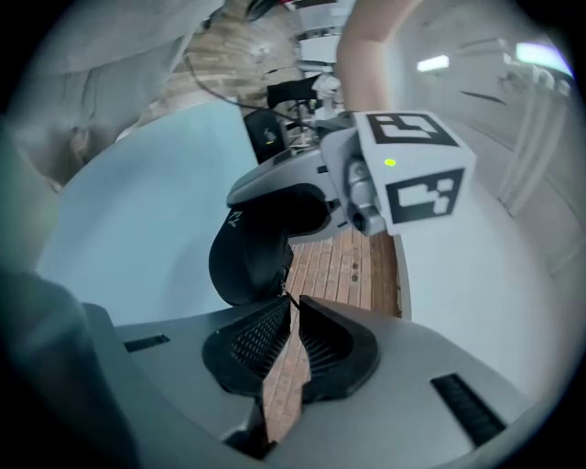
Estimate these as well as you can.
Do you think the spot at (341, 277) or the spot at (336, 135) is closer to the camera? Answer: The spot at (336, 135)
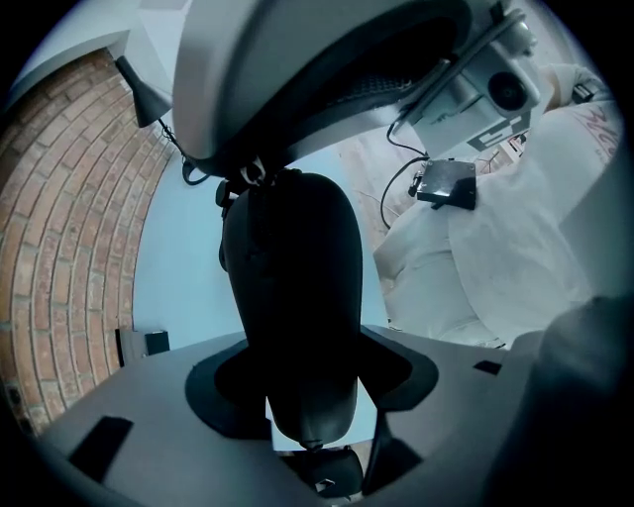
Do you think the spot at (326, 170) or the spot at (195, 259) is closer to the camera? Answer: The spot at (195, 259)
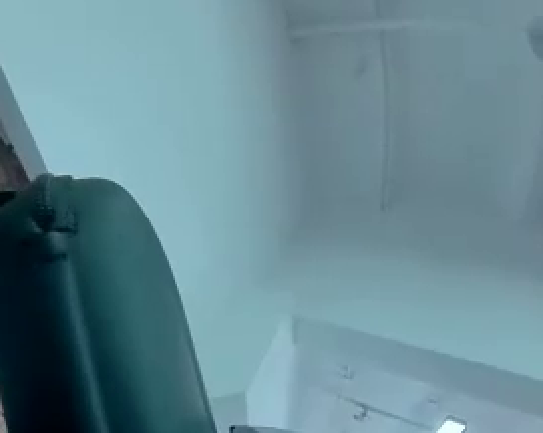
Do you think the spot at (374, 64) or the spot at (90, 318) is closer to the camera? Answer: The spot at (90, 318)
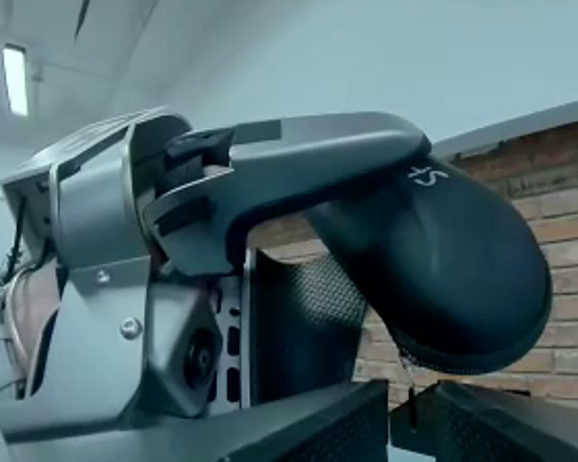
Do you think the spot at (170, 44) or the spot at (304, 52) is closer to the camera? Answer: The spot at (304, 52)
